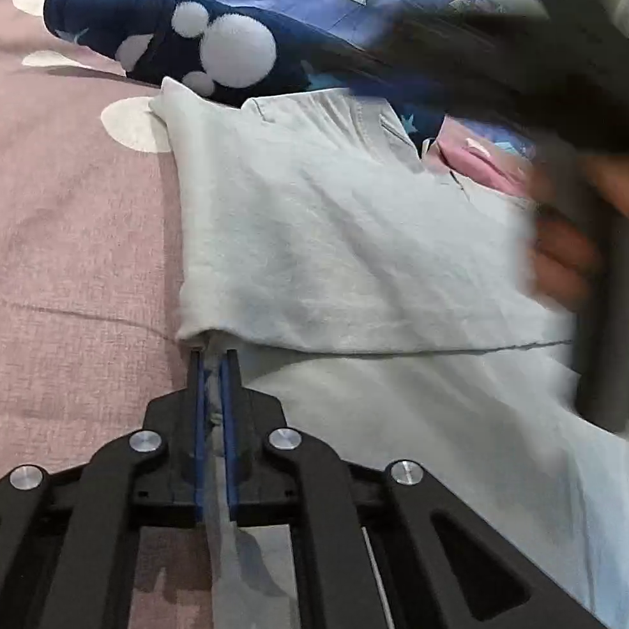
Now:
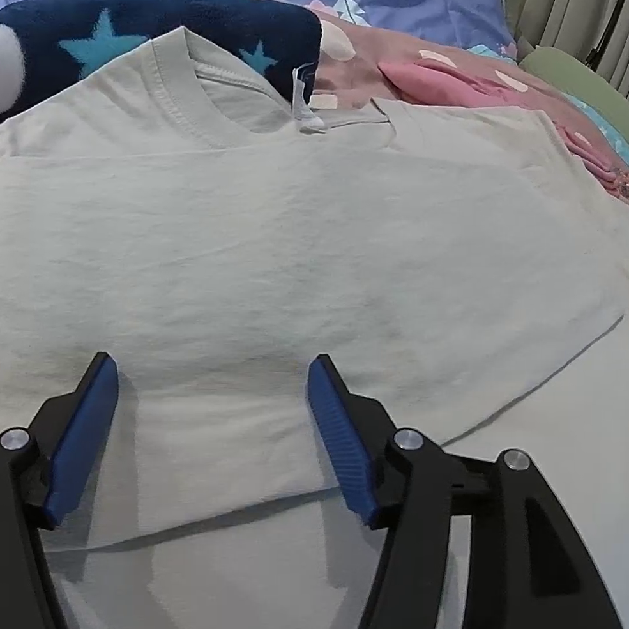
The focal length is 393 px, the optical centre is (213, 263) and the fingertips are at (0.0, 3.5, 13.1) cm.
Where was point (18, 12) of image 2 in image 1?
[266, 19]
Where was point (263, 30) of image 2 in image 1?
[416, 108]
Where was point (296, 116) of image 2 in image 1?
[425, 169]
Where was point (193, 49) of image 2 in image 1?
[382, 106]
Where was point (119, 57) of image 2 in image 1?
[336, 88]
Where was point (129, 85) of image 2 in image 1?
[341, 110]
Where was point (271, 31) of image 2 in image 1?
[420, 110]
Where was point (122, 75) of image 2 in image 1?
[337, 101]
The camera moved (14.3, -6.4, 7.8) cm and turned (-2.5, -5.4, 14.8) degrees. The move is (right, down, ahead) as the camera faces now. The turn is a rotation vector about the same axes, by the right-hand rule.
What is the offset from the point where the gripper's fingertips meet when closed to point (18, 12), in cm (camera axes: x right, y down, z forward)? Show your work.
Match in image 1: (266, 19)
Lens distortion: too large to triangulate
Estimated depth: about 18.6 cm
Right of the camera: about -12.2 cm
Down from the camera: about -15.7 cm
Offset = (right, down, depth) - fingertips = (-12.2, -15.7, 18.6) - (0.0, 3.5, 13.1) = (-12.2, -19.2, 5.5) cm
Is that point where the fingertips would close? no
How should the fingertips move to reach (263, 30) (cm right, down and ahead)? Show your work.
Match in image 1: (416, 108)
Lens distortion: too large to triangulate
Estimated depth: about 21.3 cm
Right of the camera: about 3.1 cm
Down from the camera: about -14.6 cm
Offset = (right, down, depth) - fingertips = (3.1, -14.6, 21.3) - (0.0, 3.5, 13.1) = (3.1, -18.1, 8.2) cm
Is that point where the fingertips would close? no
